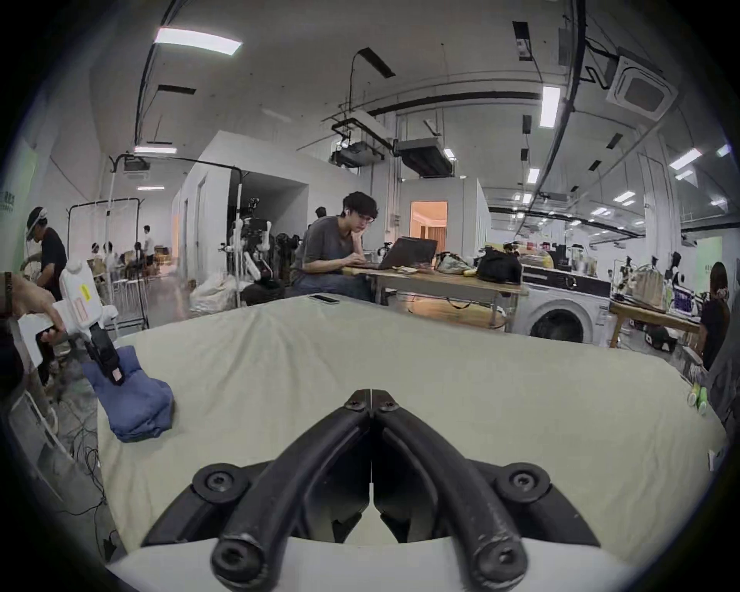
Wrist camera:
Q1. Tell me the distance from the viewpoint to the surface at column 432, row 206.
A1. 592.1 centimetres

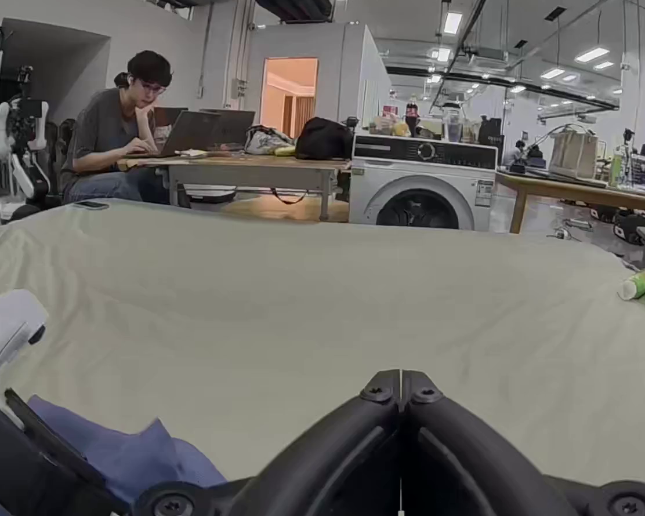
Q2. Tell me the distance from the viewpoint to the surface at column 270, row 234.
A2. 87.7 centimetres

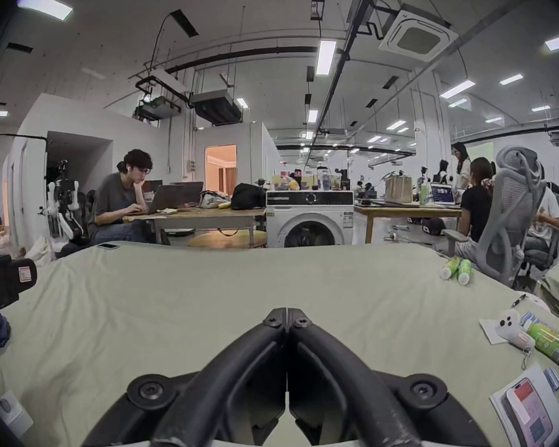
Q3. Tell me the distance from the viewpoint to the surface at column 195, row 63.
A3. 301.6 centimetres

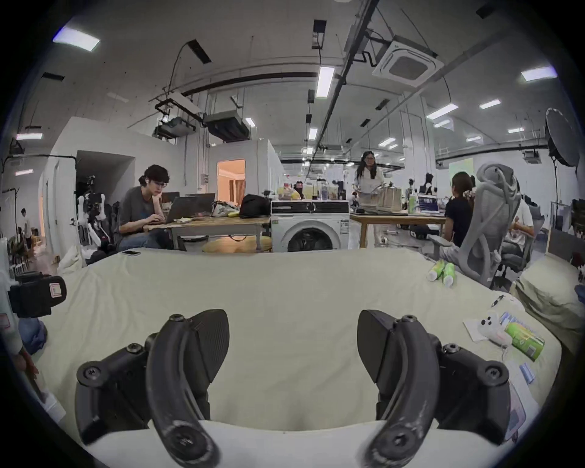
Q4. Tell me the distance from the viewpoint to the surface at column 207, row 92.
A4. 428.2 centimetres

